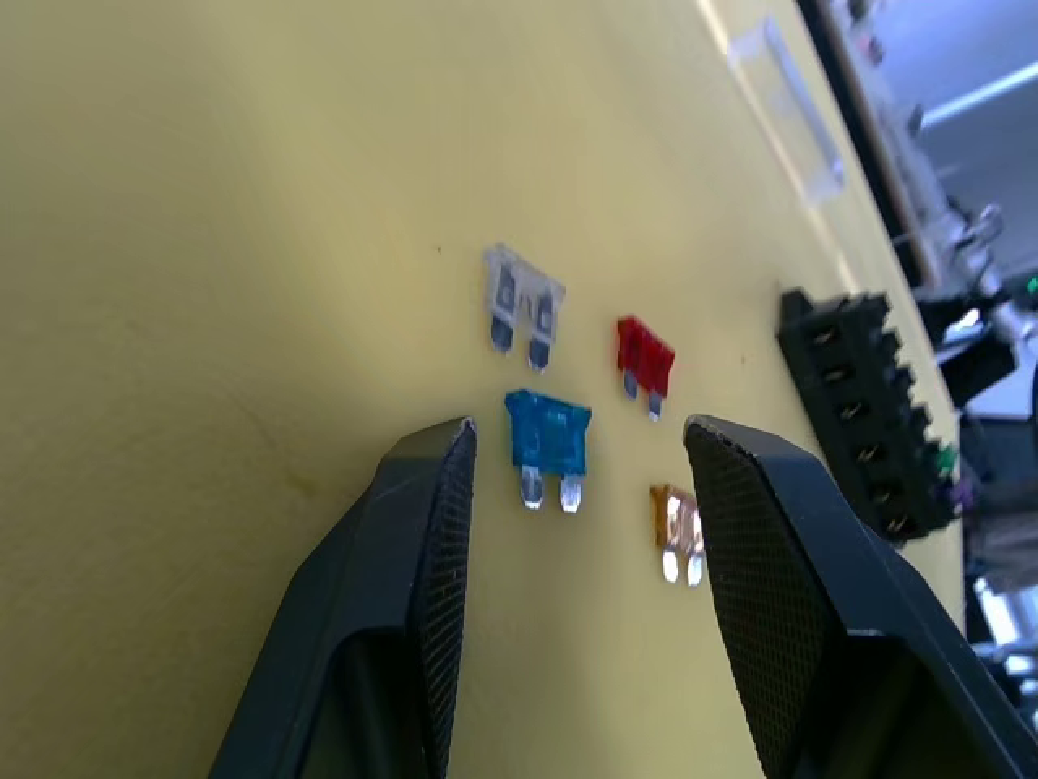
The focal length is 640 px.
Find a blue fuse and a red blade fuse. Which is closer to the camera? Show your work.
Blue fuse: pixel (549, 429), depth ≈ 11.2 cm
Red blade fuse: pixel (643, 356), depth ≈ 14.3 cm
Comparison: 11.2 < 14.3
Closer: blue fuse
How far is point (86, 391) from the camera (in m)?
0.064
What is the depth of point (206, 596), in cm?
6.6
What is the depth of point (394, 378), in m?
0.092
